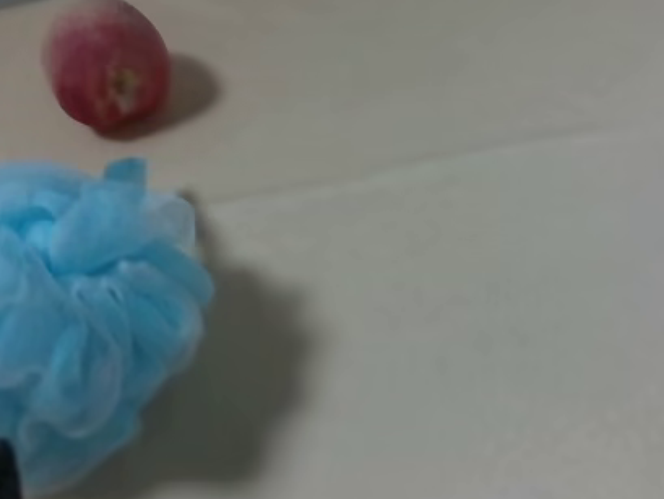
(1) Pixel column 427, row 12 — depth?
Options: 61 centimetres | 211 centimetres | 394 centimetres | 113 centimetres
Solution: 61 centimetres
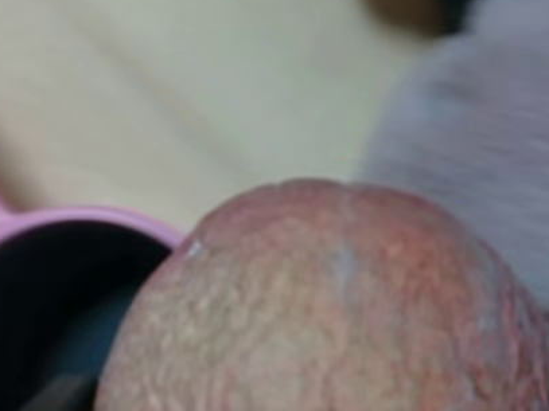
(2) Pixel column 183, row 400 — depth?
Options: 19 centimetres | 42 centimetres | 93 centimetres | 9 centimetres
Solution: 9 centimetres
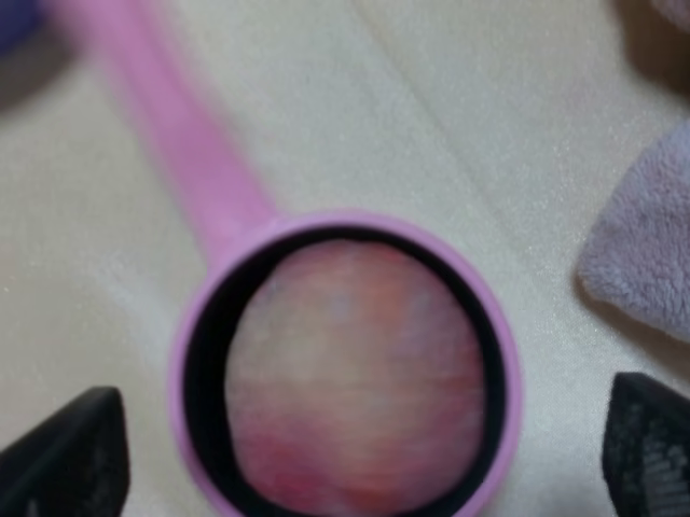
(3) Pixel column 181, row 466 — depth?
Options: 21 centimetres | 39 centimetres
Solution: 21 centimetres
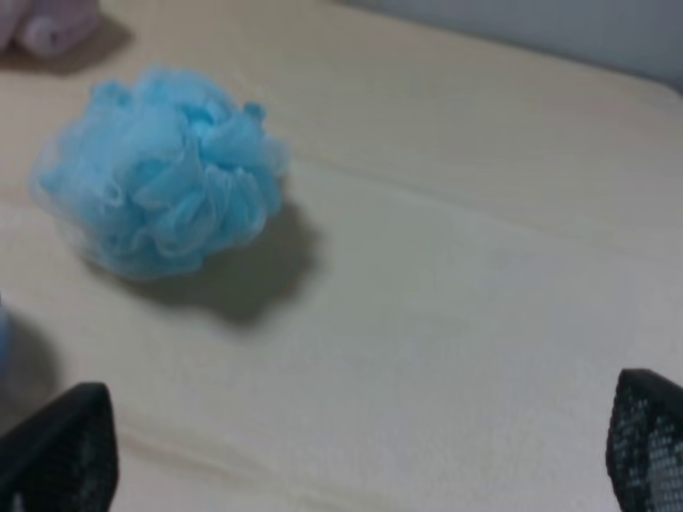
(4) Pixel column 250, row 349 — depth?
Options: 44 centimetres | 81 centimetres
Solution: 44 centimetres
